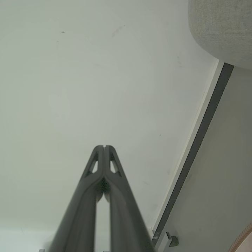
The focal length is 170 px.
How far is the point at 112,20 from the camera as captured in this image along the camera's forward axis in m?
0.528

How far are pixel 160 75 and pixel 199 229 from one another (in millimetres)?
664

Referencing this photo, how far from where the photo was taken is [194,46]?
60.4cm

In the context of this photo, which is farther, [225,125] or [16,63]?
[225,125]

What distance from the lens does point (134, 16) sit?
534 mm

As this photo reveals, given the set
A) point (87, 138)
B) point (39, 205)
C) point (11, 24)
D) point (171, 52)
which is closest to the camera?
point (11, 24)

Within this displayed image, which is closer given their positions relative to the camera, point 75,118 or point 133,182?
point 75,118

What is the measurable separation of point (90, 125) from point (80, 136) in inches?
2.65

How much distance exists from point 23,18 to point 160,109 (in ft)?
1.738

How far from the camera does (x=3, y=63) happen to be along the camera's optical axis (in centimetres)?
51.6

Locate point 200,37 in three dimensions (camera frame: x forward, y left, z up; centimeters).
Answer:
(32.7, -13.0, 15.6)

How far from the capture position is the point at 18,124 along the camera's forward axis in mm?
609

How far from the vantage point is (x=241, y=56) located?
27.3 cm

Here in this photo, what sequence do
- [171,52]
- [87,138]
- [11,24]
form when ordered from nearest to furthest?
[11,24]
[171,52]
[87,138]

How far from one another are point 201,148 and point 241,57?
1.851 feet

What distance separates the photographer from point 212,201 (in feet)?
2.268

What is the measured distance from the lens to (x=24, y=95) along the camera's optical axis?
0.570 metres

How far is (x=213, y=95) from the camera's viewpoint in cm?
68.1

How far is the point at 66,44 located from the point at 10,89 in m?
0.245

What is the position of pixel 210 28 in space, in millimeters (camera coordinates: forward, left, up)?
(285, -128, 149)

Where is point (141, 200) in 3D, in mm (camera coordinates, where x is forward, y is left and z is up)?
(905, -84, -399)

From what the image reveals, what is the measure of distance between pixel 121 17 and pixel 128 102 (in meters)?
0.263
